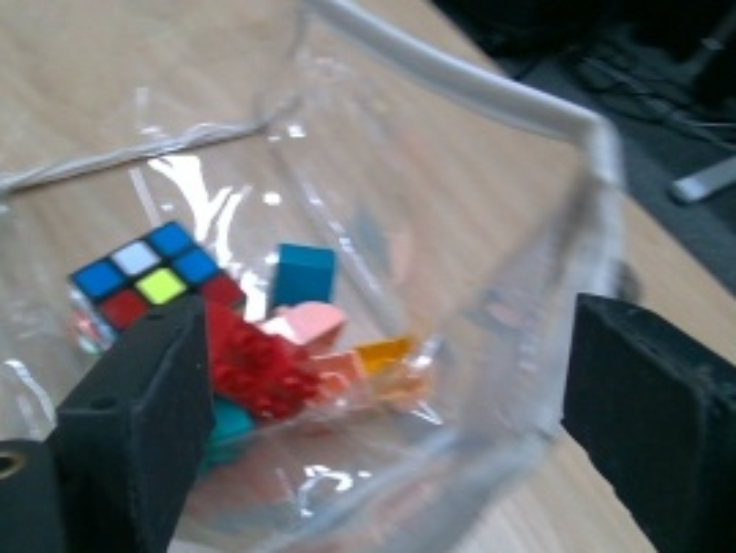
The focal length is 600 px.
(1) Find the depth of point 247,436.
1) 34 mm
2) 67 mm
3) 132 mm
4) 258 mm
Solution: 4)
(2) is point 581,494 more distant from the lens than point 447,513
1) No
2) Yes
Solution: 2)
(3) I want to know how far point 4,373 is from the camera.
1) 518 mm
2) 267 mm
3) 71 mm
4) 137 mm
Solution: 2)
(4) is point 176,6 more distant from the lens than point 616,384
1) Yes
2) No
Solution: 1)
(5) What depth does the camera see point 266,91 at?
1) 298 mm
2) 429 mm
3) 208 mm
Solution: 2)
